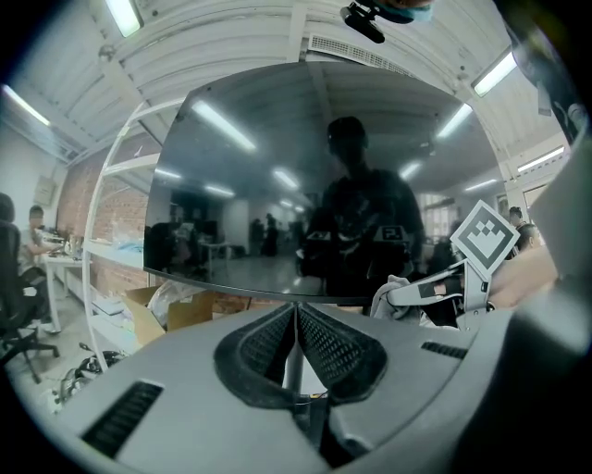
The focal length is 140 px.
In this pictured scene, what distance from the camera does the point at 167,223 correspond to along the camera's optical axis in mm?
305

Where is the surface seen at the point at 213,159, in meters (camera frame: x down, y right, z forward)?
(-0.192, -0.213, 0.302)

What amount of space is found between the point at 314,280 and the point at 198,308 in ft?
2.259

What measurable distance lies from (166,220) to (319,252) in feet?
1.354

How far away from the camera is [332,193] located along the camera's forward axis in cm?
25.3

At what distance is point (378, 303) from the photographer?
18.6 centimetres

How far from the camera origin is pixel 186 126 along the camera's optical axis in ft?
1.039

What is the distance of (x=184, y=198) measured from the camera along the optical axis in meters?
0.304

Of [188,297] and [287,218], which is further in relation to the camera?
[188,297]

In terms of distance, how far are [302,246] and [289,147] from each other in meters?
0.213

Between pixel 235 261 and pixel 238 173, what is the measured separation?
196 millimetres

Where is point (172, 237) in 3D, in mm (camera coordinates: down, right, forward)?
(8, -330, 301)

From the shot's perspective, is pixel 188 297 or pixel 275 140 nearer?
pixel 275 140

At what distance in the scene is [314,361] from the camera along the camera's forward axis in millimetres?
80

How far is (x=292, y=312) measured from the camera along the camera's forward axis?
0.322 feet

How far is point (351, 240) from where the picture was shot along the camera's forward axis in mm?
245
